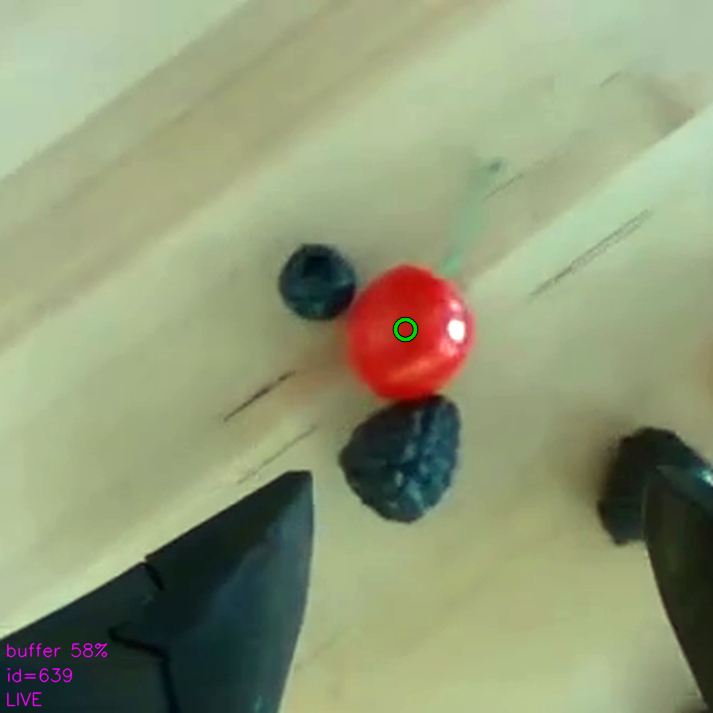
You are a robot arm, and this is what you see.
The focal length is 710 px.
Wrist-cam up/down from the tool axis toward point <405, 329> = Up
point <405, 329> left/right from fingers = 1.5 centimeters to the left
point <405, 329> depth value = 13.6 centimeters
